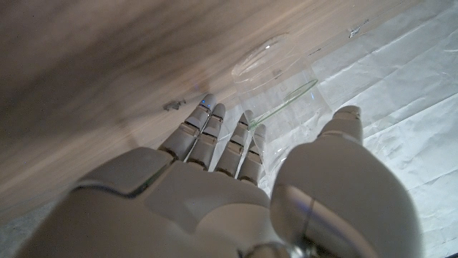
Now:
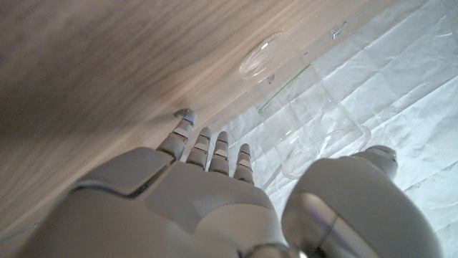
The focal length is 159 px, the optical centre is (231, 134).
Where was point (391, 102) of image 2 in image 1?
[389, 113]
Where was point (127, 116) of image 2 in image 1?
[94, 109]
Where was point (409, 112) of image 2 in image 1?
[405, 125]
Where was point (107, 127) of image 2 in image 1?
[62, 123]
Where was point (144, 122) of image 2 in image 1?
[124, 115]
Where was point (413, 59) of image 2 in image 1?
[417, 71]
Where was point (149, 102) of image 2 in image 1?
[130, 93]
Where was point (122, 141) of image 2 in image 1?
[91, 136]
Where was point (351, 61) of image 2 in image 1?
[357, 65]
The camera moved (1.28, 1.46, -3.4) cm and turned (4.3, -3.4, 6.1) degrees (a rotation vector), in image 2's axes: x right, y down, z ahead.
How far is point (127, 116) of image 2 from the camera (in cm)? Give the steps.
In image 1: (94, 109)
Lens distortion: small
Corrected for the turn = (94, 109) rotated by (-4.3, 3.4, -6.1) degrees = (109, 135)
Parallax in y = 135 − 116 = 19 px
Pixels from centre = 135 − 134 = 1 px
Depth = (focal length × move down − pixels from centre × move ahead) ÷ parallax = (159 × 1.46 − 1 × (-3.4)) ÷ 19 = (232.14 − (-3.4)) ÷ 19 = 235.54 ÷ 19 = 12.4 cm
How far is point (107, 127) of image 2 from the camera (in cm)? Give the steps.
In image 1: (62, 123)
Lens distortion: small
Corrected for the turn = (62, 123) rotated by (-4.3, 3.4, -6.1) degrees = (81, 152)
Parallax in x = 81 − 107 = -26 px
Pixels from centre = 81 − 231 = -150 px
Depth = (focal length × move right − pixels from centre × move ahead) ÷ parallax = (159 × 1.28 − (-150) × (-3.4)) ÷ (-26) = (203.52 − 510) ÷ (-26) = -306.48 ÷ (-26) = 11.8 cm
